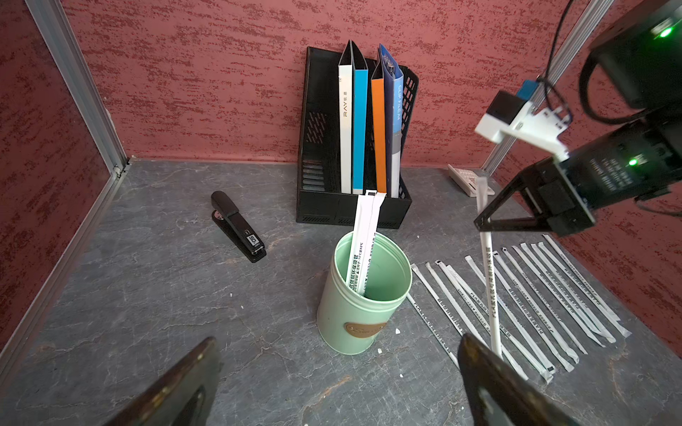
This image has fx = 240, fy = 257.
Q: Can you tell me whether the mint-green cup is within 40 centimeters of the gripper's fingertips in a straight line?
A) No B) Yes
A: B)
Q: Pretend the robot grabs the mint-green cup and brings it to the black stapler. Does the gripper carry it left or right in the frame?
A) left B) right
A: A)
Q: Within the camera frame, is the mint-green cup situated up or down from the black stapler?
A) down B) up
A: A)
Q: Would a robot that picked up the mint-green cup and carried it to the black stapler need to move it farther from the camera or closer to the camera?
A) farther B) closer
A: A)
